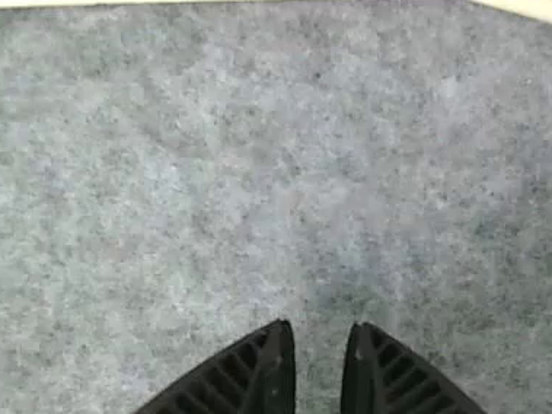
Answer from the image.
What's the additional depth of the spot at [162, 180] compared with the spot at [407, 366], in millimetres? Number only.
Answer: 30
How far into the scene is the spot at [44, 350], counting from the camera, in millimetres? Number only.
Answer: 141
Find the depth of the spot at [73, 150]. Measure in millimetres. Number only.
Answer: 145
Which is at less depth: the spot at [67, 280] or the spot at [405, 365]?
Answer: spot at [405, 365]
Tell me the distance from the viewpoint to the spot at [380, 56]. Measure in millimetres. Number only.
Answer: 140
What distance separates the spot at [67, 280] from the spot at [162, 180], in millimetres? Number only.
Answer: 29
